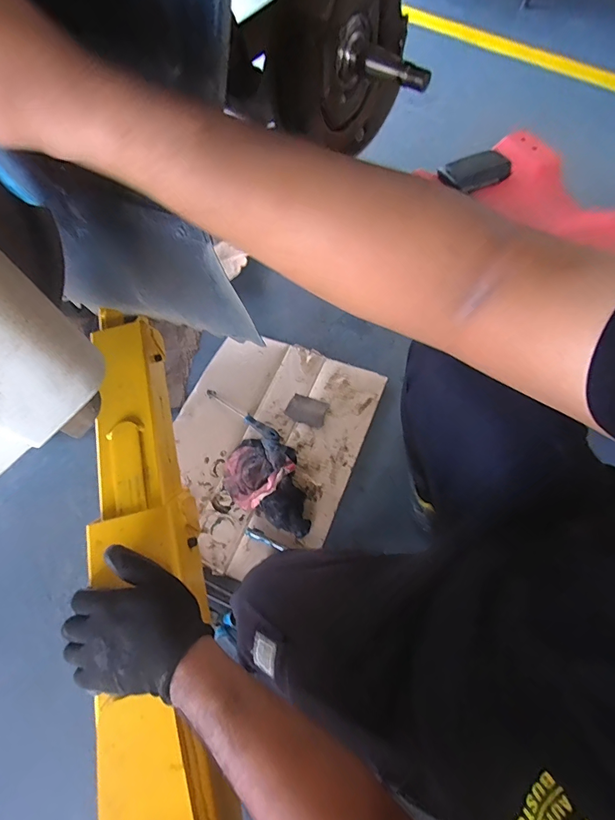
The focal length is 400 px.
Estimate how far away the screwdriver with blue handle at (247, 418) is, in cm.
96.6
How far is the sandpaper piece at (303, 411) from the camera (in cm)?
97.3
